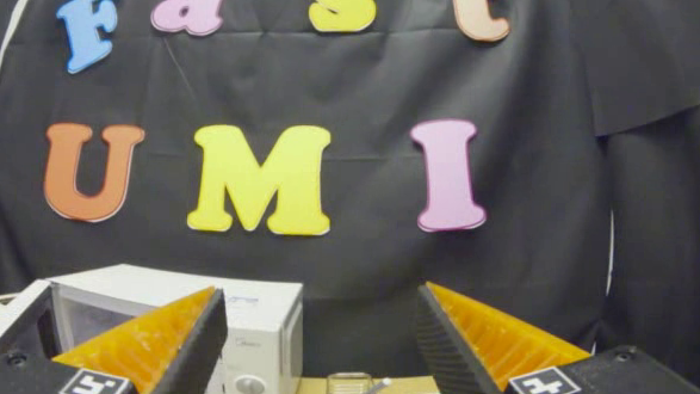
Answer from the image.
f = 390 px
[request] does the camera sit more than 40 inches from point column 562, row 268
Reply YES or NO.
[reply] NO
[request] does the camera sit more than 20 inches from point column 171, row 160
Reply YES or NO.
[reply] YES
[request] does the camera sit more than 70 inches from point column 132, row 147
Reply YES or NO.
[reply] NO
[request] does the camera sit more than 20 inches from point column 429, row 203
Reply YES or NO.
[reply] YES
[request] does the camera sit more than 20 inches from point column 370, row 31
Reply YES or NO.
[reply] YES
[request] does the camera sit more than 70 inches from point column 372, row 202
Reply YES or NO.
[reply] NO
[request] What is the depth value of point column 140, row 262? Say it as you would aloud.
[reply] thirty-three inches
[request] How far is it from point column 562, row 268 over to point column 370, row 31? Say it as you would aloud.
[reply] thirty-three inches
